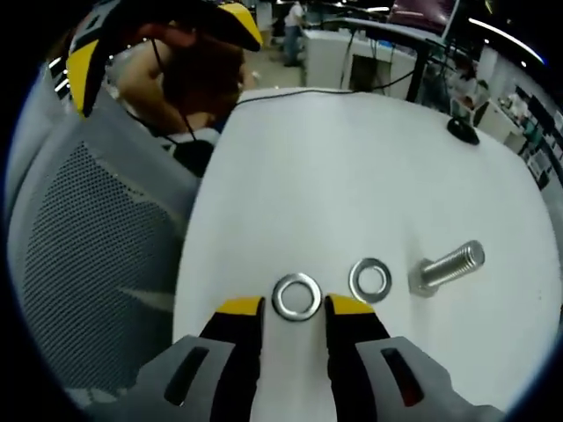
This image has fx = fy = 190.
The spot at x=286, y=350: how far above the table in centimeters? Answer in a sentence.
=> Measured up from the table, the spot at x=286, y=350 is at 0.0 centimetres.
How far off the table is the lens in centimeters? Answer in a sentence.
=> The camera is 13.8 centimetres above the table.
